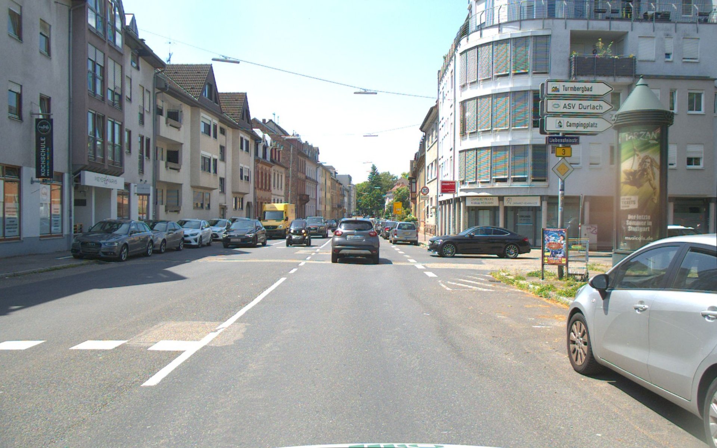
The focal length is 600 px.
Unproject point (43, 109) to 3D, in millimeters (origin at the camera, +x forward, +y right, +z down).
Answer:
(24554, -13073, -4286)

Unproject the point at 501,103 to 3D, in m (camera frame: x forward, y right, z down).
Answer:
(33.01, 7.52, -6.10)

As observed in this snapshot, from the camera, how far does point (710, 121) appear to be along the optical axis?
32291 mm

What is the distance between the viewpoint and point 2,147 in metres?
21.0

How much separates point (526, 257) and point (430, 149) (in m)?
30.2

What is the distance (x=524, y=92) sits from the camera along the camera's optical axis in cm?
3248

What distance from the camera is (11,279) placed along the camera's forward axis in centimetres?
1526

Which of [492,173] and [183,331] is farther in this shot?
[492,173]

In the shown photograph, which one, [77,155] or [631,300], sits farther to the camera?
[77,155]

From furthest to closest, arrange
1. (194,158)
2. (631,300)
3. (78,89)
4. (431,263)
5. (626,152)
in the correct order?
(194,158) → (78,89) → (431,263) → (626,152) → (631,300)

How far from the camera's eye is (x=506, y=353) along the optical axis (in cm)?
711

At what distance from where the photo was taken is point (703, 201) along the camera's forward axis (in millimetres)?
33658

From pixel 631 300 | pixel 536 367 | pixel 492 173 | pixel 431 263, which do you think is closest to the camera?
pixel 631 300

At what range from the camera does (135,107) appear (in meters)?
34.9

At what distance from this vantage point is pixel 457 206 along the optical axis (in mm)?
38439

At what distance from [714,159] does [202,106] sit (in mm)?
34561

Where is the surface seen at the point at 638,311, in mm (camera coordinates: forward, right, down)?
(5147, 2341, 738)

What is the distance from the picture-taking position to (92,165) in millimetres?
27329

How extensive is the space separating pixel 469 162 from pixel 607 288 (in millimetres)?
29559

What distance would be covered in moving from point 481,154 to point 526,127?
2.83 m

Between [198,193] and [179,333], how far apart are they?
41.3 m

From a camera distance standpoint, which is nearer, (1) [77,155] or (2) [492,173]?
(1) [77,155]

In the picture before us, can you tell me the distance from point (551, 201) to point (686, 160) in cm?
738
